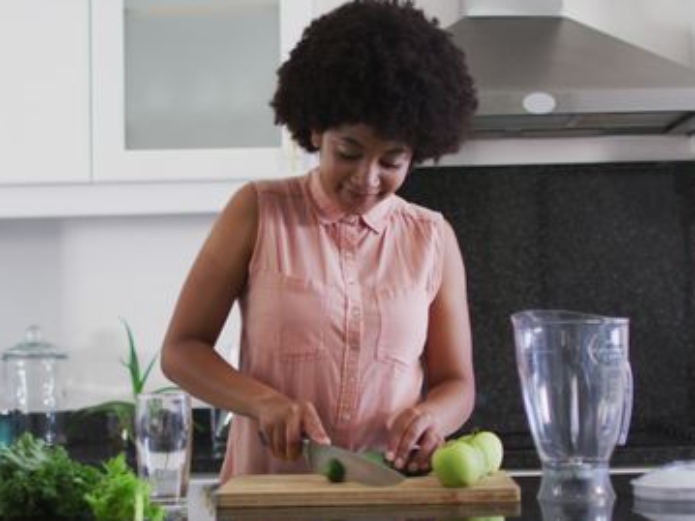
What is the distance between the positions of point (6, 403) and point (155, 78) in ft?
2.97

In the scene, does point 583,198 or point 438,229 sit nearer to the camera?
point 438,229

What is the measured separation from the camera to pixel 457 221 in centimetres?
331

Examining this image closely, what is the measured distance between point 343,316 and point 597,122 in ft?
4.89

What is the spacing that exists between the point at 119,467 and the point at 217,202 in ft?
5.39

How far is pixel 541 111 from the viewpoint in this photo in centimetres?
281

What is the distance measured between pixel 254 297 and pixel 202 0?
1.44 metres

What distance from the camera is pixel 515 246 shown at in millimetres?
3309

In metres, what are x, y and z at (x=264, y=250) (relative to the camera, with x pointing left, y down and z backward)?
(0.11, -0.01, -1.82)

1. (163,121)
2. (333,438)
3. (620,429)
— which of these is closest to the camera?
(620,429)

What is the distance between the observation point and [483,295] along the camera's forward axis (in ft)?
10.8

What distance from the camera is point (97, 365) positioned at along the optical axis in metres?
3.34

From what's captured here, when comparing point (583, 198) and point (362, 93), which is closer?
point (362, 93)

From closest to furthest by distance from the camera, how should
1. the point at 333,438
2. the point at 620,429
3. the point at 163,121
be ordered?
the point at 620,429 → the point at 333,438 → the point at 163,121

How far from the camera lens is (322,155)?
172 cm

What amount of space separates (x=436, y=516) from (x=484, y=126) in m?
1.84

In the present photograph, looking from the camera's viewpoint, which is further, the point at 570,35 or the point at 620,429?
the point at 570,35

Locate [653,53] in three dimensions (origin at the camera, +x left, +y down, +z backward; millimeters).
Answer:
(-715, -484, -3130)

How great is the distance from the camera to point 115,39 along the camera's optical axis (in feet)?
9.92

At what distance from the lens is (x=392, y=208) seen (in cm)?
188

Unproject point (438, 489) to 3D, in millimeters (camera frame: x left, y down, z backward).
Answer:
(-100, 252, -1475)

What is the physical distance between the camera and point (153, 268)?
3.36 m

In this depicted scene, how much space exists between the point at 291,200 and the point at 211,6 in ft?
4.45
